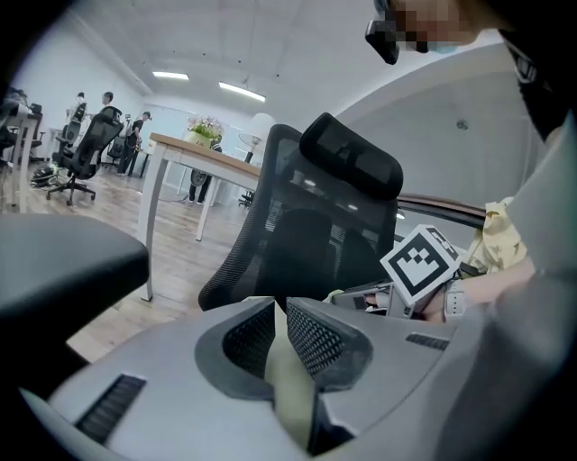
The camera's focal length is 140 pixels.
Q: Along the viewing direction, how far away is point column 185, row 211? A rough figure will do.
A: 202 cm.
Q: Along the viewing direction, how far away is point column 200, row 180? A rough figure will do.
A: 259 cm.
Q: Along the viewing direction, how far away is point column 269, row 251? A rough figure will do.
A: 26 cm.
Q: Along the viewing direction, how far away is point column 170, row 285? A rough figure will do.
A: 67 cm.
